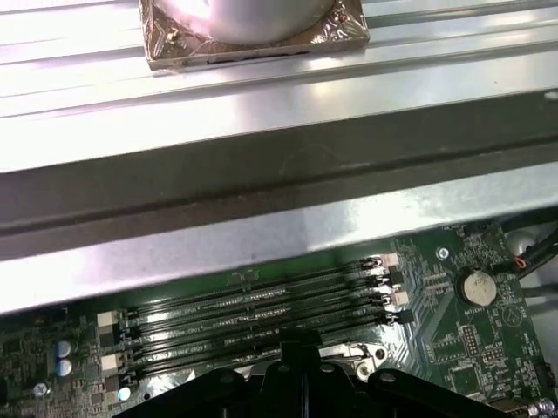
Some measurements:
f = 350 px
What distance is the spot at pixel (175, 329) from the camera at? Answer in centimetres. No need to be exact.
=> 19 cm.
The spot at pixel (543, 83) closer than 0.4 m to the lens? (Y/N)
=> Y.
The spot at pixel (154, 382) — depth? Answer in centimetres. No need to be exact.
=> 18 cm.
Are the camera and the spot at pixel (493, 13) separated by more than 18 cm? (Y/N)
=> Y.
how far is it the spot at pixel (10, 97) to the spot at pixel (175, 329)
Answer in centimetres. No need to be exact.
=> 19 cm.
